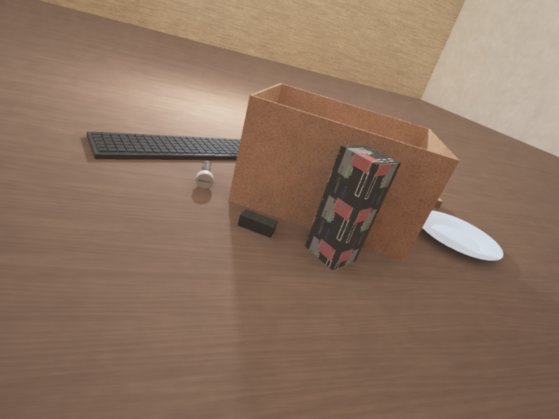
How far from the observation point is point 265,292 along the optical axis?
478mm

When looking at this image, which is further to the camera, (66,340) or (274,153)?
(274,153)

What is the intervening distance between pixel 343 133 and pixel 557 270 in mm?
679

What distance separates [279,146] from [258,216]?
13.8 centimetres

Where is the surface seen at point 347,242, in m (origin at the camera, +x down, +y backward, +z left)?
(0.056, -0.545, -0.114)

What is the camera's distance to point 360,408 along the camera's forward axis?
1.179ft

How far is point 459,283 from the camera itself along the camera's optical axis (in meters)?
0.633

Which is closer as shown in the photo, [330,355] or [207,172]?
[330,355]

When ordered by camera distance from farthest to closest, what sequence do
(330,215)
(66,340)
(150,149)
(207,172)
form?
(150,149) → (207,172) → (330,215) → (66,340)

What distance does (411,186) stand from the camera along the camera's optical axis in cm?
58.8

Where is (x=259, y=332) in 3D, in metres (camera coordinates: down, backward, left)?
(0.156, -0.413, 0.025)

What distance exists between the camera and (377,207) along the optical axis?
0.546 m

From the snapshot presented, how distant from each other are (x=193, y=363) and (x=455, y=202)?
0.980m

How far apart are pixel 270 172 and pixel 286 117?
11.1 cm

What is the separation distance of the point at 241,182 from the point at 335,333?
1.136 ft

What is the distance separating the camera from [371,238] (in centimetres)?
64.9

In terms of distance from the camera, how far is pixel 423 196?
1.938 ft

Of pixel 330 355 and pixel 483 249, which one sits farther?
pixel 483 249

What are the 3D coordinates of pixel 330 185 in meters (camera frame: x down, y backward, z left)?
(-0.040, -0.542, -0.084)

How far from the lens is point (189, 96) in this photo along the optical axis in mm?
1373

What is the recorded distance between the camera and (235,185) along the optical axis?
0.665 metres

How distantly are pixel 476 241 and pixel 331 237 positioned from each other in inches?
19.04

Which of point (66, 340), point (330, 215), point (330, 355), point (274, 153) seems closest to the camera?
point (66, 340)
